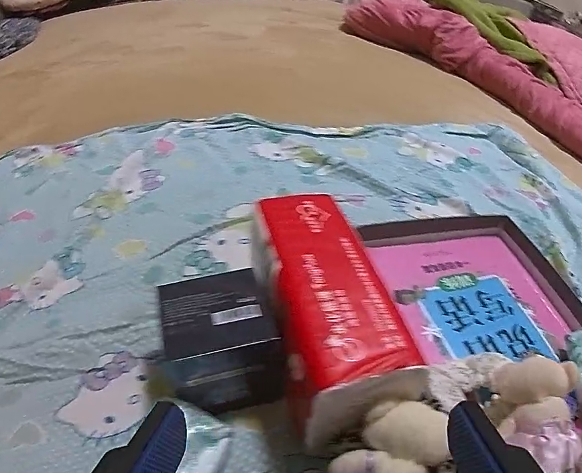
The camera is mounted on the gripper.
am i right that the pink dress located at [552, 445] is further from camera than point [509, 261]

no

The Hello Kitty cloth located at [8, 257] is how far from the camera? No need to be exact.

0.36 m

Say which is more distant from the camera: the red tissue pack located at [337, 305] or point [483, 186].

point [483, 186]

